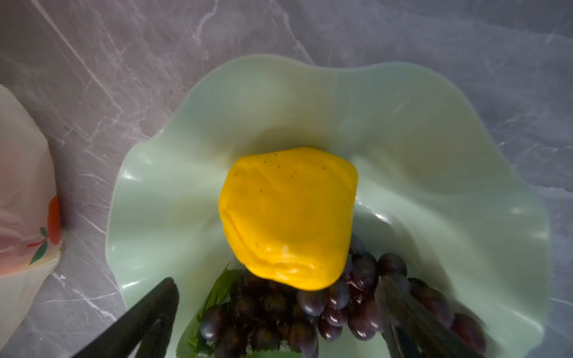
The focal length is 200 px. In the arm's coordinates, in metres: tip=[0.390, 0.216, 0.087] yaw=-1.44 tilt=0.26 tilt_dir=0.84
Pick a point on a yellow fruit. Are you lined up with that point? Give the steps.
Yellow fruit: at (287, 197)
Spot straight below the gripper: (278, 284)
Gap right in the picture ≈ 0.004 m
Gap up in the picture ≈ 0.041 m
Picture right, in the arm's axes = (cos(yaw), sin(yaw)) = (cos(-1.44), sin(-1.44)) = (0.130, -0.991)
Picture up, in the arm's axes = (-sin(yaw), cos(yaw)) = (0.991, 0.130)
Move = gap right × picture right + gap up × picture up = 0.004 × (0.130, -0.991) + 0.041 × (0.991, 0.130) = (0.041, 0.001) m
New position = tip + move = (0.390, 0.216) + (0.041, 0.001) = (0.431, 0.217) m
Length of the move = √(0.041² + 0.001²) = 0.041 m
Lined up (within 0.02 m)? 0.041 ≥ 0.02, so no
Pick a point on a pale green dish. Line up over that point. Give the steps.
Pale green dish: at (446, 208)
Spot straight below the gripper: (278, 284)
Gap right in the picture ≈ 0.086 m
Gap up in the picture ≈ 0.029 m
Picture right, in the arm's axes = (cos(yaw), sin(yaw)) = (cos(-1.44), sin(-1.44)) = (0.130, -0.991)
Picture up, in the arm's axes = (-sin(yaw), cos(yaw)) = (0.991, 0.130)
Move = gap right × picture right + gap up × picture up = 0.086 × (0.130, -0.991) + 0.029 × (0.991, 0.130) = (0.040, -0.081) m
New position = tip + move = (0.390, 0.216) + (0.040, -0.081) = (0.430, 0.135) m
Length of the move = √(0.040² + (-0.081)²) = 0.090 m
Lined up already (within 0.02 m)? 0.090 ≥ 0.02, so no
